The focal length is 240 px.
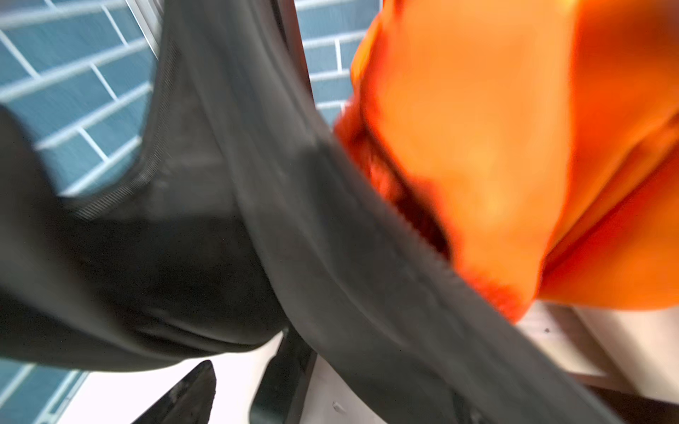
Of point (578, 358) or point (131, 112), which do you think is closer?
point (578, 358)

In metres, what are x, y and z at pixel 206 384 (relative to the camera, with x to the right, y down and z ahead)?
(-0.044, 0.052, 0.083)

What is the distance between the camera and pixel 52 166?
0.791 ft

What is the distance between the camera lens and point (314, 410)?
0.520 ft

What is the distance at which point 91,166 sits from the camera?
10.81 inches

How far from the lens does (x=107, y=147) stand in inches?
11.56

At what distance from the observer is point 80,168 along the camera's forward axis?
0.264 m

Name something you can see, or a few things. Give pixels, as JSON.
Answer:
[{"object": "orange bag", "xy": [478, 147]}, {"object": "black strap", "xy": [366, 274]}]

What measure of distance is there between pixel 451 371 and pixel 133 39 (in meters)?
0.491

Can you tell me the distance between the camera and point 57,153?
0.245m

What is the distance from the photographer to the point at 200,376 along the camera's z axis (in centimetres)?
8.1

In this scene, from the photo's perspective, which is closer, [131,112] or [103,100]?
[103,100]

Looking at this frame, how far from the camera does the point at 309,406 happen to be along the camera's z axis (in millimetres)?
160

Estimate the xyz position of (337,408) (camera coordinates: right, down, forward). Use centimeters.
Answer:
(0.4, 11.3, 15.8)

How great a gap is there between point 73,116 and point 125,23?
0.497 ft

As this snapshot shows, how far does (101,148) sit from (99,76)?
0.082 m
